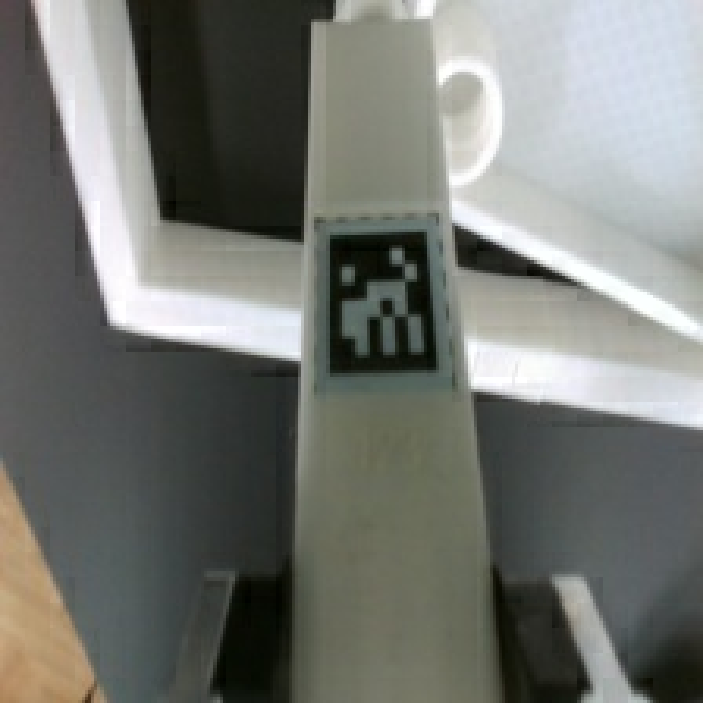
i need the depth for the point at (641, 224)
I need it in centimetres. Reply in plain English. It's 24 cm away.
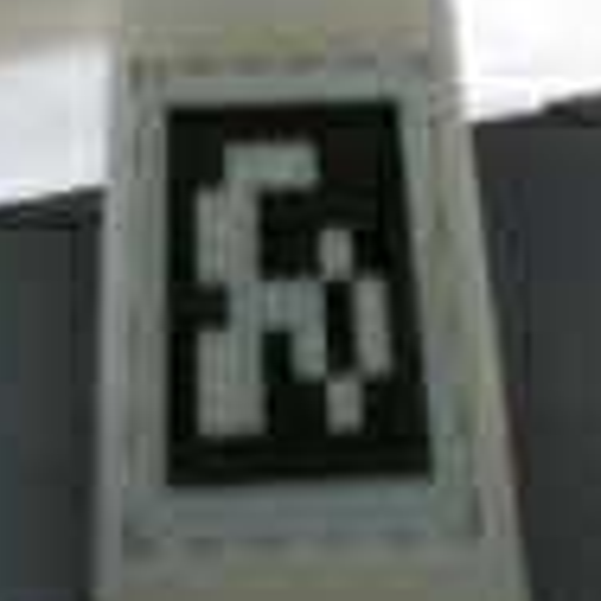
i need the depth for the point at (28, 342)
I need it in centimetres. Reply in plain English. It's 25 cm away.
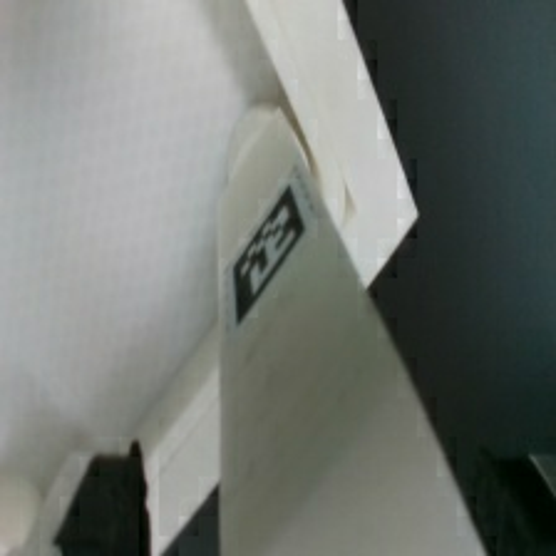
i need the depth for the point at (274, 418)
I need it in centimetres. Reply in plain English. It's 7 cm away.
